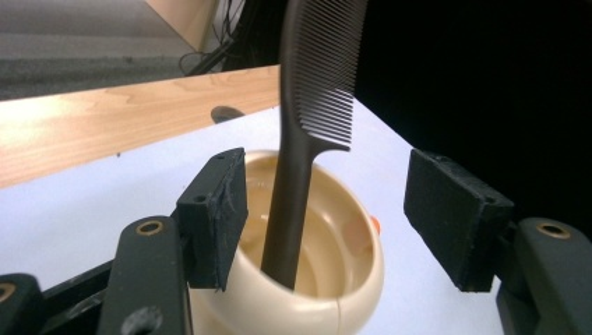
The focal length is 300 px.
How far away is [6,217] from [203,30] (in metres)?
1.820

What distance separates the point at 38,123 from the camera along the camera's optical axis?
0.251 meters

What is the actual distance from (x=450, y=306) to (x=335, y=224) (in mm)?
194

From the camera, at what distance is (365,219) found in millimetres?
165

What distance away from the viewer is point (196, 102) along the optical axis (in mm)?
364

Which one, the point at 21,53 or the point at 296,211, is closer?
the point at 296,211

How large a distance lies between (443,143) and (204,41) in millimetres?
1445

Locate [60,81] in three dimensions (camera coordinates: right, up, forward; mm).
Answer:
(-936, 342, 1194)

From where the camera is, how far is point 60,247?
0.180m

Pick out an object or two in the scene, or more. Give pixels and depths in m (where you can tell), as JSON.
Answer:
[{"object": "comb", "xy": [319, 69]}, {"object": "cup", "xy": [349, 278], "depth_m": 0.165}]

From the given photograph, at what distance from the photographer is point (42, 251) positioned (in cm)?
17.5

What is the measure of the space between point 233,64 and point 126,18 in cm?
78.1

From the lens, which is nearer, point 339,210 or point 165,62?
point 339,210

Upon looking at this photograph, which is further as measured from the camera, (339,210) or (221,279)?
(339,210)

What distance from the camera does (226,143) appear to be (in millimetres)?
308

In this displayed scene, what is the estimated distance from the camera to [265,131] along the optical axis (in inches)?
13.81

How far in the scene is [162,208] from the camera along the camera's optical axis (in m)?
0.227

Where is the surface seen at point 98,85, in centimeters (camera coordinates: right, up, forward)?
(-83.5, 34.6, 126.9)
